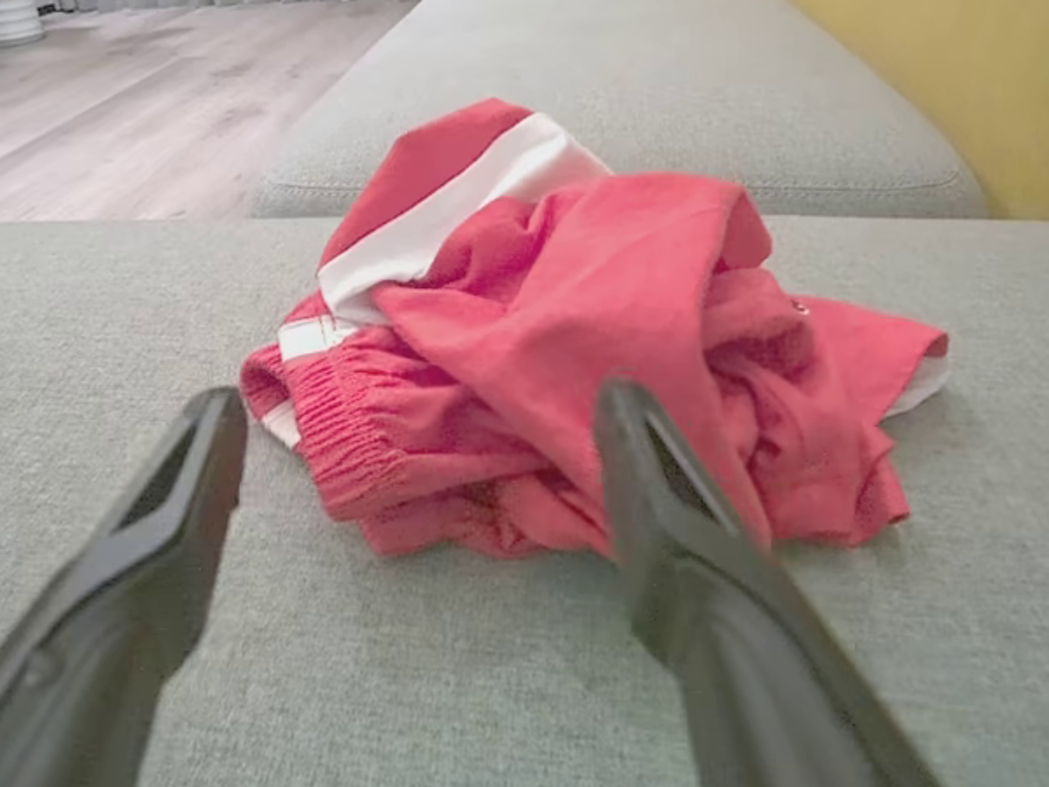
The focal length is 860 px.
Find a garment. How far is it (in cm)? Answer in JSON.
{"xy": [443, 345], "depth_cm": 21.1}
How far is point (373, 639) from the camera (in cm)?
21.2
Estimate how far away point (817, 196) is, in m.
0.591
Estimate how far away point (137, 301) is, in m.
0.376
